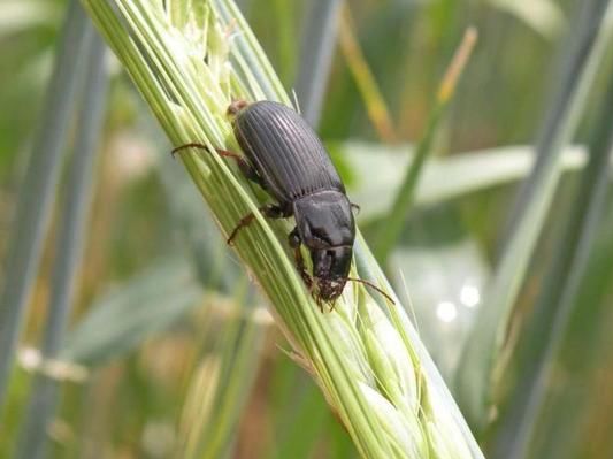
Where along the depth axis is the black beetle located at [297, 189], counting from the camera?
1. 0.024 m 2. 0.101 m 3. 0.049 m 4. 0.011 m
2. 0.101 m
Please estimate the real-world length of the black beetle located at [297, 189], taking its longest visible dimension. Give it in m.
0.016 m.
